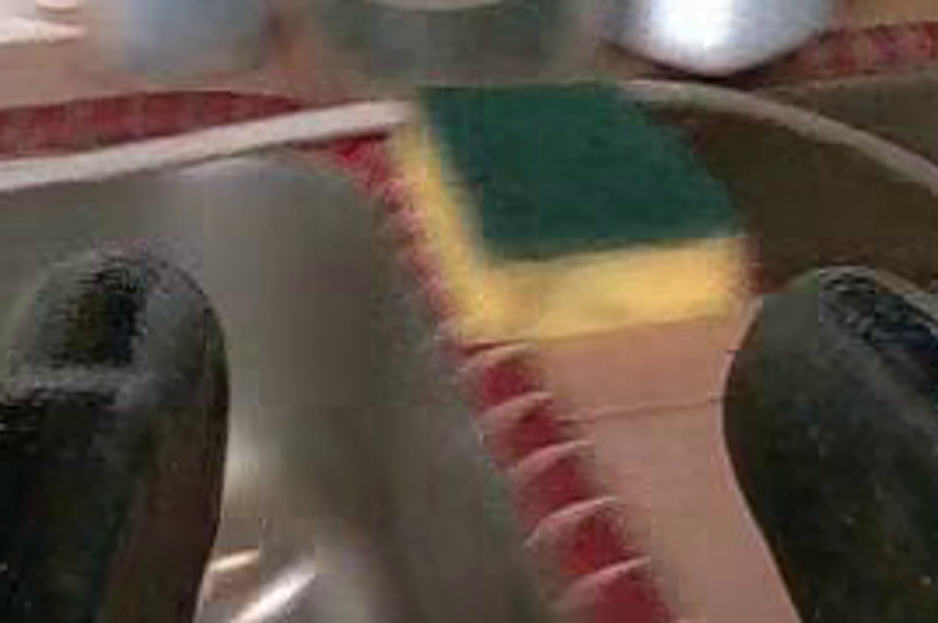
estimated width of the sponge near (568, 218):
8 cm
